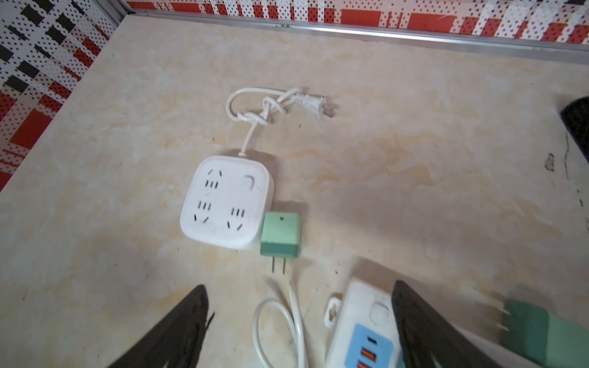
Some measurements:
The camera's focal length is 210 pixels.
### Give me the range from the camera to the beige tabletop at (414, 143). (in inches) Roughly is fine.
10 inches

### Give me the range from the camera to the green plug at (280, 234). (in inches) Roughly is fine.
9 inches

### Give me the range from the camera to the white square socket block at (226, 201). (in inches) Roughly is fine.
9 inches

### Give me the range from the camera to pixel (131, 128). (in inches) Roughly is fine.
13 inches

### Give me the range from the camera to the long white power strip at (359, 321). (in inches) Roughly is fine.
7 inches

